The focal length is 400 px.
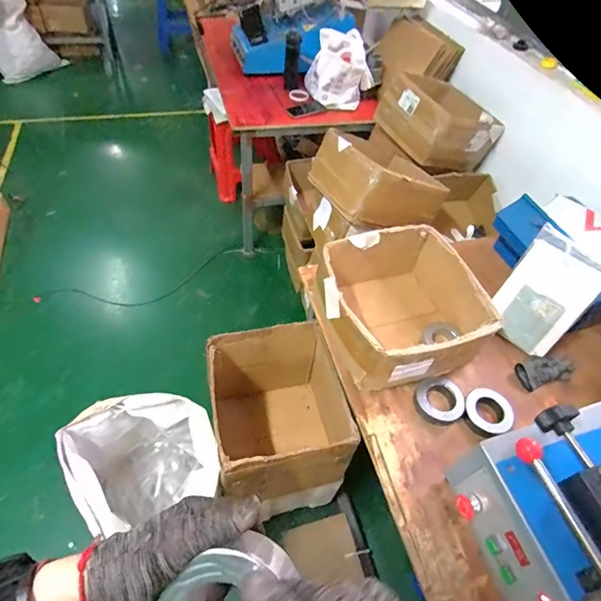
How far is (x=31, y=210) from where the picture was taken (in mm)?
2248

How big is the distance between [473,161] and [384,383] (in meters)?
0.969

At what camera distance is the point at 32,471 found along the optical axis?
133.7cm

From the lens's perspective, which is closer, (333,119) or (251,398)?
(251,398)

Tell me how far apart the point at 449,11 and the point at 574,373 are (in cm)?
151.9

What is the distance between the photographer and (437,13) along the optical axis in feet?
5.489

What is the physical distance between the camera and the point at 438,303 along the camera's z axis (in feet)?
3.451

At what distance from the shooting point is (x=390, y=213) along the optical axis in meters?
1.203

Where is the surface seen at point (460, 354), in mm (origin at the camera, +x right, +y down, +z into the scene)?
(350, 117, 871)

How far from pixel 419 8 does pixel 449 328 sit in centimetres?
144.4

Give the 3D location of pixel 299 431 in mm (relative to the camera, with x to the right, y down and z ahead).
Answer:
(-3, 378, 1152)

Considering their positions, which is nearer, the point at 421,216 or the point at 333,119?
the point at 421,216

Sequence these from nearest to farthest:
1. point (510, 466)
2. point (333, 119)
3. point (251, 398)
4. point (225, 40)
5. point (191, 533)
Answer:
point (191, 533) < point (510, 466) < point (251, 398) < point (333, 119) < point (225, 40)

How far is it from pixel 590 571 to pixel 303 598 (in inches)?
21.87

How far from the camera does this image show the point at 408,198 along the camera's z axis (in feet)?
3.840

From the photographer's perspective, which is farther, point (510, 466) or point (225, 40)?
point (225, 40)

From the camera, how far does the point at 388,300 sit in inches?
41.80

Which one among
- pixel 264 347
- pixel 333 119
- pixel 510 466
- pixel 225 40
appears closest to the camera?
pixel 510 466

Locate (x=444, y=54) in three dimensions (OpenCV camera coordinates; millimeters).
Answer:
(541, -923, 1502)

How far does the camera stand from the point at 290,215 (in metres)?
1.634

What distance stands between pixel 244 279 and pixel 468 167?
1096 millimetres

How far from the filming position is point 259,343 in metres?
1.020

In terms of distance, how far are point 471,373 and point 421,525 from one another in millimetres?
382
